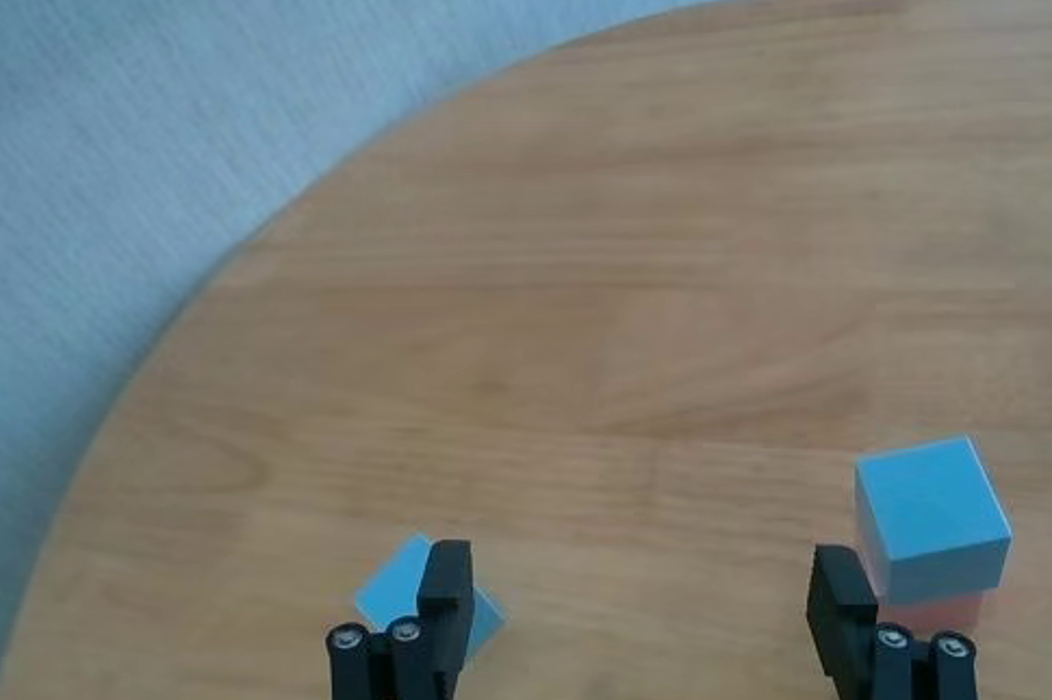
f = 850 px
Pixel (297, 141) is 2.6 centimeters above the work surface.
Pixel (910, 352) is 0.0 centimeters above the work surface.
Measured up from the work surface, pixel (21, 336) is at 3.4 centimeters.
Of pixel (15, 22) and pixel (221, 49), pixel (15, 22) is higher.
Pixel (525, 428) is 0.0 centimeters above the work surface.
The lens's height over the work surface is 26.4 centimeters.
